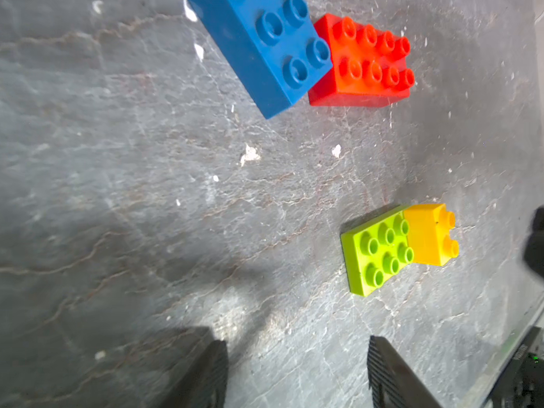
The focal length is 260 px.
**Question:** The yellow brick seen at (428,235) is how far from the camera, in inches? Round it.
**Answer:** The camera is 6 inches from the yellow brick seen at (428,235).

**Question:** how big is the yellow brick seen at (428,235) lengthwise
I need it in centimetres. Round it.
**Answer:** Maybe 3 centimetres.

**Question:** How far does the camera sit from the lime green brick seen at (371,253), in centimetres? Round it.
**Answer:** Close to 13 centimetres.

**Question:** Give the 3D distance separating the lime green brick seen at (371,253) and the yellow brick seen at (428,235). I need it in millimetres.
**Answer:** They're about 42 millimetres apart.

